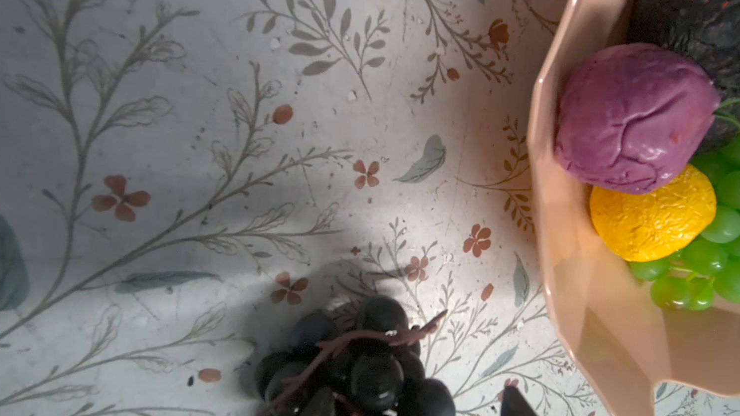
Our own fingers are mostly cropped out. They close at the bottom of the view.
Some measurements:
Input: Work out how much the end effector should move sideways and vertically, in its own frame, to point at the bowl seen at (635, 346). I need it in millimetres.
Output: right: 114, down: 45
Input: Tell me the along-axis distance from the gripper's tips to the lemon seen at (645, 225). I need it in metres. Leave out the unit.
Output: 0.079
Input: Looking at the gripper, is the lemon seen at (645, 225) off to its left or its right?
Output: right
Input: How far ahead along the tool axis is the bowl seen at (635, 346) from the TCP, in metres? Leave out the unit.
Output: 0.062
